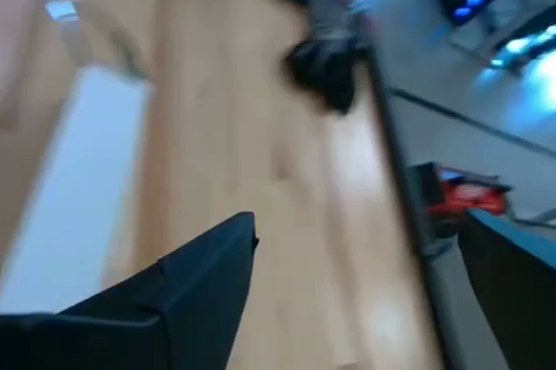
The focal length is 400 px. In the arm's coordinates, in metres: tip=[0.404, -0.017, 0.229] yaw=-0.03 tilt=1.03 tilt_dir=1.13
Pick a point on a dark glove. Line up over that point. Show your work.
Dark glove: at (325, 65)
Where the gripper would land: (152, 337)
Error right in the picture ~ 0.128 m
Error up in the picture ~ 0.326 m
Picture right, in the arm's axes = (cos(yaw), sin(yaw)) = (cos(-0.03), sin(-0.03)) = (1.000, -0.030)
Picture up, in the arm's axes = (-sin(yaw), cos(yaw)) = (0.030, 1.000)
Move = error right * picture right + error up * picture up = 0.128 * (1.000, -0.030) + 0.326 * (0.030, 1.000) = (0.138, 0.322) m
Target = tip + move = (0.404, -0.017) + (0.138, 0.322) = (0.542, 0.305) m
Distance to move = sqrt(0.138**2 + 0.322**2) = 0.350 m
Lined up to begin with (within 0.02 m)? 0.350 >= 0.02, so no
